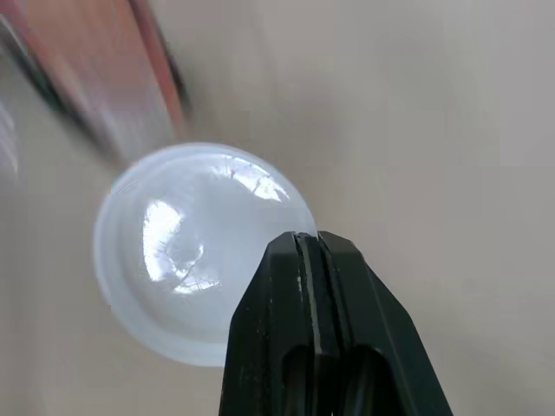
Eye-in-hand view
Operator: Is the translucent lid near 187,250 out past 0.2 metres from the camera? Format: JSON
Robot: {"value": false}
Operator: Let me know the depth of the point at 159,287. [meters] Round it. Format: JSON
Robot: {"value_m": 0.11}
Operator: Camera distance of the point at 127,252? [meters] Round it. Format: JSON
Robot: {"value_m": 0.11}
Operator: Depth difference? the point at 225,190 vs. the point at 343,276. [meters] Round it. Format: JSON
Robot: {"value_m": 0.05}
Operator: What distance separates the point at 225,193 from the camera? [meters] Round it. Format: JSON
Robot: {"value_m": 0.11}
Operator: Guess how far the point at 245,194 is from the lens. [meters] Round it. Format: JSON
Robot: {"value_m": 0.11}
